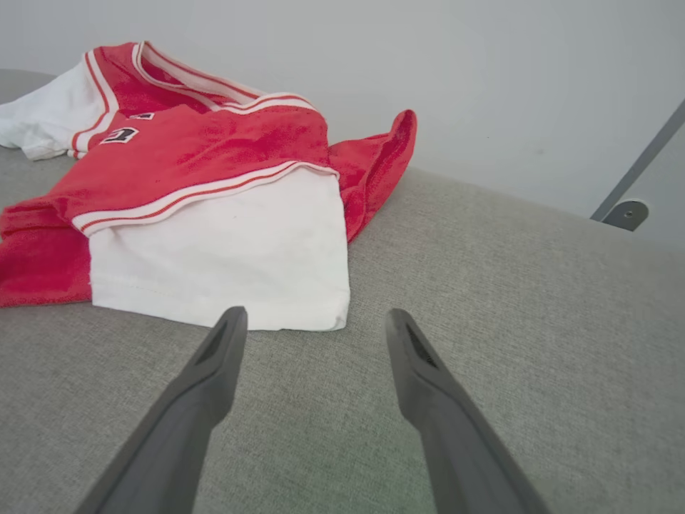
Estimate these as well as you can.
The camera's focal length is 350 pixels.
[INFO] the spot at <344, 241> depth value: 21 centimetres.
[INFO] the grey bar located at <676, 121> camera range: 41 centimetres.
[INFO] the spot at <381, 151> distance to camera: 26 centimetres.
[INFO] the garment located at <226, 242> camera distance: 19 centimetres.
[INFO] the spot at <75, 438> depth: 14 centimetres.
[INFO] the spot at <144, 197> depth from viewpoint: 20 centimetres.
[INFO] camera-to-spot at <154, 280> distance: 17 centimetres.
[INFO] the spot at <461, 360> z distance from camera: 19 centimetres.
